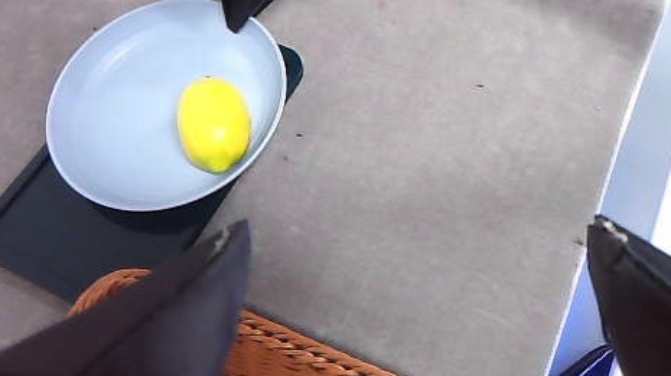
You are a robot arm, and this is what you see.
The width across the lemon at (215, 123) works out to 57 mm.
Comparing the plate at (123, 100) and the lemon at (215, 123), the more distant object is the plate.
